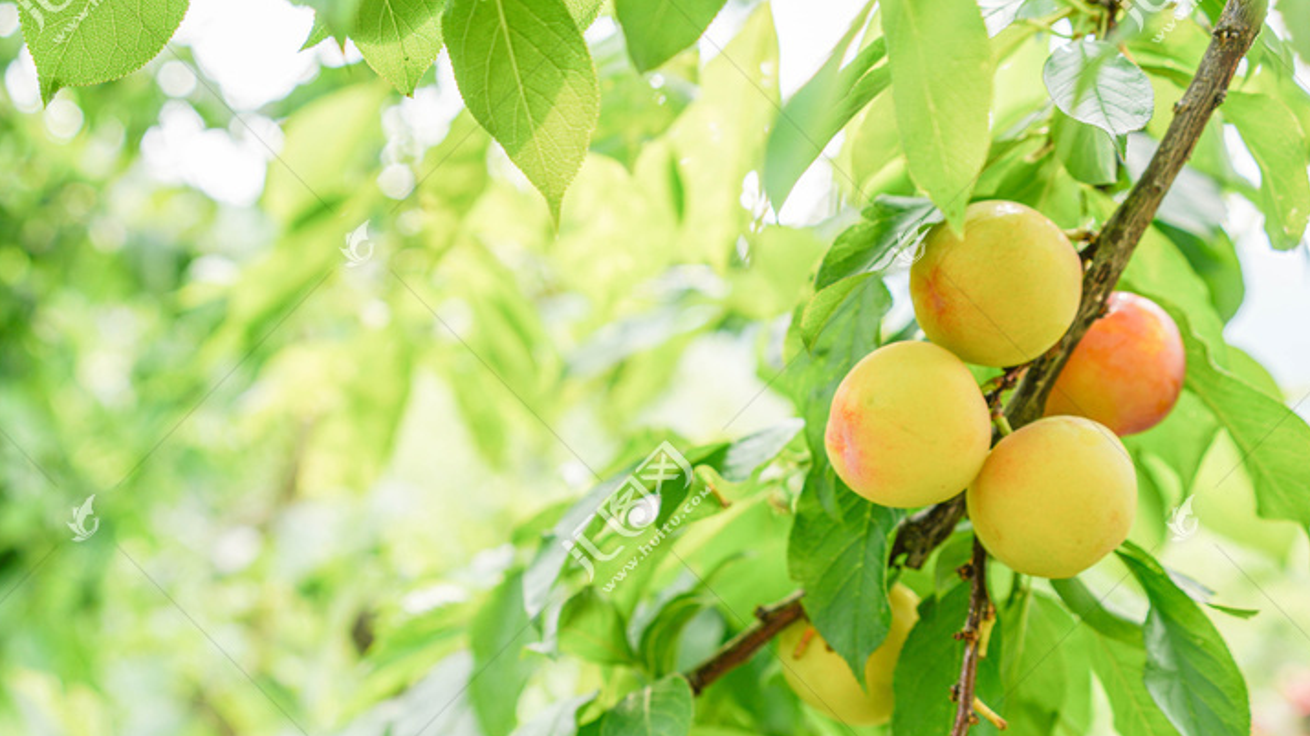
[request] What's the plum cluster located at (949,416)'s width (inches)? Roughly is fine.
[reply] About 4 in, judging by the image.
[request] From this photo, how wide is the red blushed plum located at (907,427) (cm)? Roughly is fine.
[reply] My estimate is 4 cm.
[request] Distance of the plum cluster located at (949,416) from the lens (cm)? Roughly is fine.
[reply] It's about 34 cm away.
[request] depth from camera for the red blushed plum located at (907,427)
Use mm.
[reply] Around 333 mm.
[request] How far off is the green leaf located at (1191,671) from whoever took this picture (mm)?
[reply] The green leaf located at (1191,671) sits about 359 mm away.
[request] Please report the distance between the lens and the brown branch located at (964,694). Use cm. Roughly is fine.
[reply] Somewhere near 34 cm.
